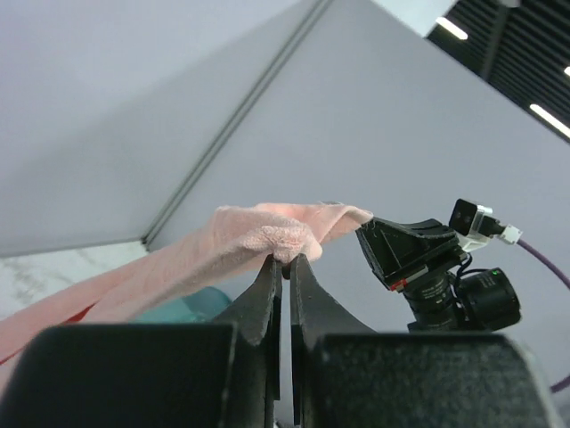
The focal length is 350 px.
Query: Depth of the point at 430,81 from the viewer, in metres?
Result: I'd estimate 0.80 metres.
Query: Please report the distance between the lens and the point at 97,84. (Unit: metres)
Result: That's 0.63 metres.
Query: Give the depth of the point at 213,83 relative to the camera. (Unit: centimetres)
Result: Its depth is about 84 centimetres.
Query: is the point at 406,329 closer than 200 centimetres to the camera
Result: Yep
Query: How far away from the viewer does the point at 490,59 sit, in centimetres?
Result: It's about 336 centimetres away.
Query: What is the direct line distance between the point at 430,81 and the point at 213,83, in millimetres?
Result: About 511 millimetres.
